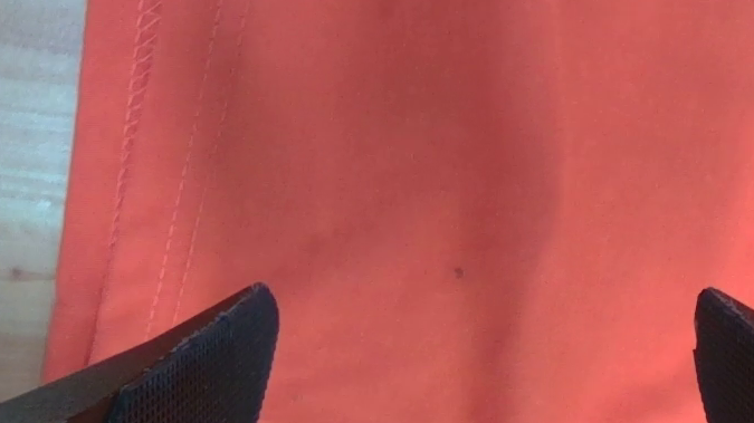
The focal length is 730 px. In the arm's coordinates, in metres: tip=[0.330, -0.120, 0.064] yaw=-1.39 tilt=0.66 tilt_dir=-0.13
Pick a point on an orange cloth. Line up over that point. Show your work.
Orange cloth: at (544, 66)
Spot straight below the gripper: (438, 233)
Error right in the picture ≈ 0.029 m
Error up in the picture ≈ 0.046 m
Picture right, in the arm's axes = (cos(yaw), sin(yaw)) = (cos(-1.39), sin(-1.39)) = (0.180, -0.984)
Picture up, in the arm's axes = (-sin(yaw), cos(yaw)) = (0.984, 0.180)
Move = error right * picture right + error up * picture up = 0.029 * (0.180, -0.984) + 0.046 * (0.984, 0.180) = (0.050, -0.020) m
Target = tip + move = (0.330, -0.120) + (0.050, -0.020) = (0.380, -0.140) m
Length of the move = sqrt(0.050^2 + (-0.020)^2) = 0.054 m
Lined up already (within 0.02 m)? 0.054 >= 0.02, so no
